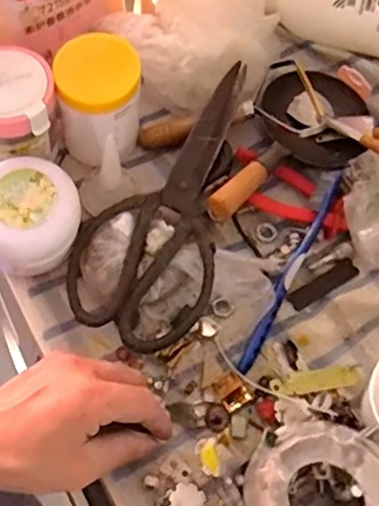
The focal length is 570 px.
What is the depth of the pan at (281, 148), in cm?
50.5
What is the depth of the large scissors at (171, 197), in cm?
47.5
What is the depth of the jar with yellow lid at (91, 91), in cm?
47.6
